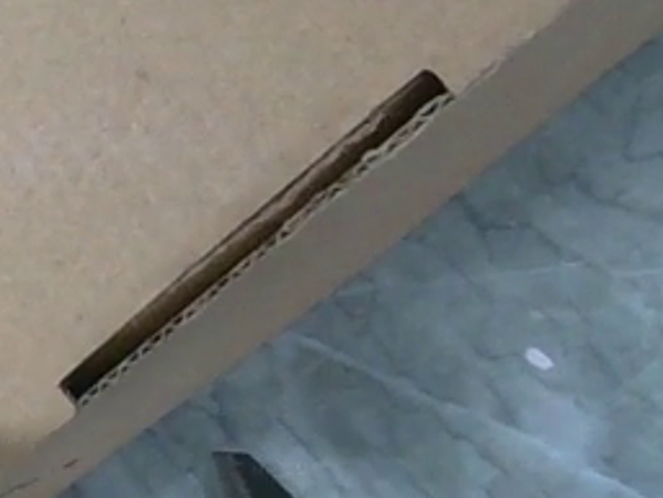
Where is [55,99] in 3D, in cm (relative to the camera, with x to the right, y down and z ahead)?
(-3.4, -1.9, 13.7)

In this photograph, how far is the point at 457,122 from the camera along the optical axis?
135 millimetres

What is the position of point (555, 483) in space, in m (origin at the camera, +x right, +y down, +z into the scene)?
(0.035, 0.038, 0.189)

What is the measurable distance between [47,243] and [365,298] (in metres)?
0.069

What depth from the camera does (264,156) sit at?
5.14 inches

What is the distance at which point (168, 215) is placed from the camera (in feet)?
0.441

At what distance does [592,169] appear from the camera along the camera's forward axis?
18.3cm

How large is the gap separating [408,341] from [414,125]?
0.235 feet

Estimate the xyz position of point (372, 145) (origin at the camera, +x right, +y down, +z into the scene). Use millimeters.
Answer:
(4, -11, 129)

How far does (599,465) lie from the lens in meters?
0.187

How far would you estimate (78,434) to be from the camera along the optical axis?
0.506 ft

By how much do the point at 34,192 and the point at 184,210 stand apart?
0.068ft

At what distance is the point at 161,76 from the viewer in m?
0.133

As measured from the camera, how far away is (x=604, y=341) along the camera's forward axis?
0.607 feet

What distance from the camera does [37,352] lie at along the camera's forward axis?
14.1 cm

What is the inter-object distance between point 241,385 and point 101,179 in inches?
2.94
